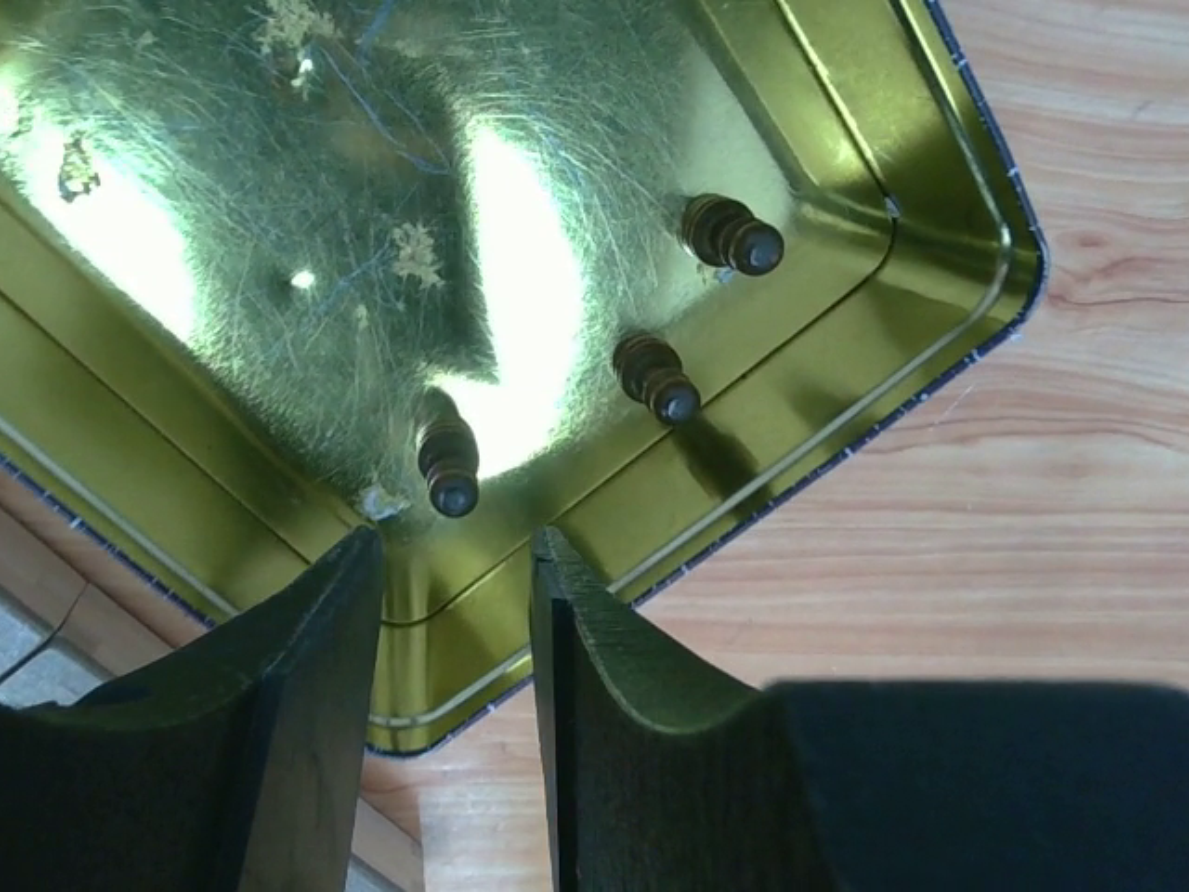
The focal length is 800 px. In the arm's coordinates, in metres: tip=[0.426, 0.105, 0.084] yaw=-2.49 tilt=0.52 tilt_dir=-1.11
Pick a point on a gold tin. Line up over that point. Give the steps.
Gold tin: pixel (195, 227)
Spot straight below the gripper: (446, 484)
Offset right in the image ≈ -0.053 m
Offset up in the image ≈ 0.053 m
Image right, in the arm's axes = (cos(yaw), sin(yaw)) = (cos(-2.49), sin(-2.49)) = (-0.795, -0.606)
Image up, in the arm's axes = (-sin(yaw), cos(yaw)) = (0.606, -0.795)
Move = offset right × image right + offset up × image up = -0.053 × (-0.795, -0.606) + 0.053 × (0.606, -0.795) = (0.074, -0.010) m
Goal = tip + move = (0.426, 0.105) + (0.074, -0.010) = (0.500, 0.095) m
Distance to move = √(0.074² + (-0.010)²) = 0.075 m
Lined up before the move (within 0.02 m)? 0.075 ≥ 0.02, so no
